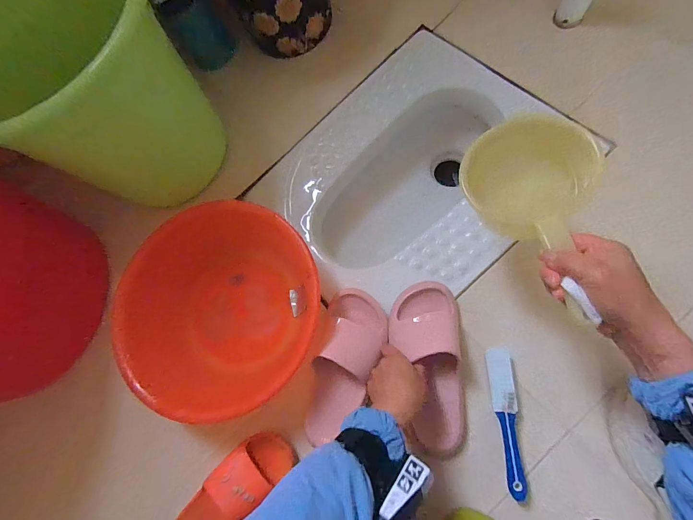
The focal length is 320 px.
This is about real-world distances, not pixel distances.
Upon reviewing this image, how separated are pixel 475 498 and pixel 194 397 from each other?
453 mm

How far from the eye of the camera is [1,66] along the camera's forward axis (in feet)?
1.94

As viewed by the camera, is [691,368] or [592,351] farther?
[592,351]

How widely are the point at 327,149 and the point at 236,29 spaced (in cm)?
36.4

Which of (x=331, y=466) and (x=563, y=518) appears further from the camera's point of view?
(x=563, y=518)

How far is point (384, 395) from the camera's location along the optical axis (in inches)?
16.50

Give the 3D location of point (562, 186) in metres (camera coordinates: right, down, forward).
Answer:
(0.272, -0.093, 0.408)

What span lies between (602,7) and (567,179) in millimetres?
446

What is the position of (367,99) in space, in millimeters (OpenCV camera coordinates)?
(46, -346, 700)

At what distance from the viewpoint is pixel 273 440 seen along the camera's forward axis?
1.691ft

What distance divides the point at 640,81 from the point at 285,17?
68.2cm

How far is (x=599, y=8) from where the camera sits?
1.940 feet

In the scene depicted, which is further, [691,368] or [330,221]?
[330,221]

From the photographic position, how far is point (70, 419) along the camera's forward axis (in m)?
0.67

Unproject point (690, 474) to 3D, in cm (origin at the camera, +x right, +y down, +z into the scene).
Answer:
(26.7, 16.7, 25.2)

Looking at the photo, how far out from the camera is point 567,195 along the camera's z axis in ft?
1.33

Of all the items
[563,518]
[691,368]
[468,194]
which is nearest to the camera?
[691,368]

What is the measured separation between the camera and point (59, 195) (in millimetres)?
647

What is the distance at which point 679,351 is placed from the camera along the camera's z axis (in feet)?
0.85

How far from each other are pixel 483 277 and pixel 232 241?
445mm

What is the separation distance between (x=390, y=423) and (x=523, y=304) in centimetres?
29.3

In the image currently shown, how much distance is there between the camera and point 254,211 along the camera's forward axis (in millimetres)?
591

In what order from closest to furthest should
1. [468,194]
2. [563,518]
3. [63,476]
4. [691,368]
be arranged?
[691,368]
[468,194]
[563,518]
[63,476]
